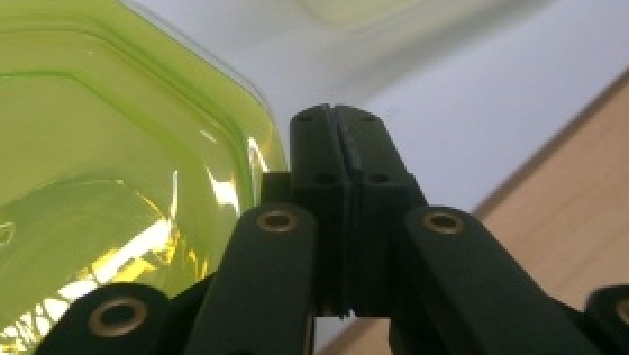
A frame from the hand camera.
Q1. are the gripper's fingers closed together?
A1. yes, they're closed

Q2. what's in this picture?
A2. a closed black gripper is over a white surface next to a shiny see-through yellow-green container, with a wood-look surface off to the right.

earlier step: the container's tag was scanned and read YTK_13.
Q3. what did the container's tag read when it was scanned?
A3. the tag read YTK_13.

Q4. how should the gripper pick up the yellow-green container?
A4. open up and gently grip its rim

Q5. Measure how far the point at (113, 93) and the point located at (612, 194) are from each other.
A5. 19.0 cm

